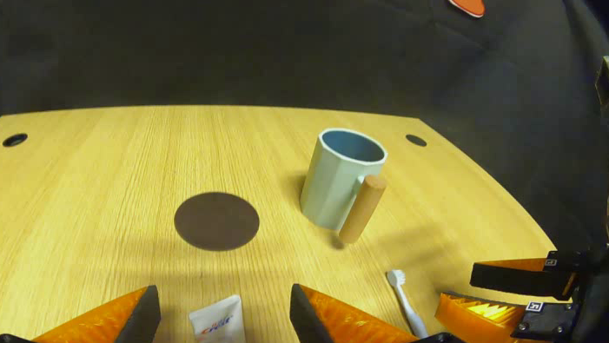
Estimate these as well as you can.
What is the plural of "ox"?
Oxen
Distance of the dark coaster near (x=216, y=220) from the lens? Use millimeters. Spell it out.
two hundred thirty-nine millimetres
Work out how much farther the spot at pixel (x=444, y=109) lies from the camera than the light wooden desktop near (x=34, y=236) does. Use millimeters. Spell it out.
four hundred sixty-eight millimetres
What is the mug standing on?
Table
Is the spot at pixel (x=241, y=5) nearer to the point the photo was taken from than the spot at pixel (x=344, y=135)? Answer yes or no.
no
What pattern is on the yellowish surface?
Woodgrain
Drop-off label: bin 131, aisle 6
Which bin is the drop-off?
Bin 131
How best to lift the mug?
By its handle, keeping it upright
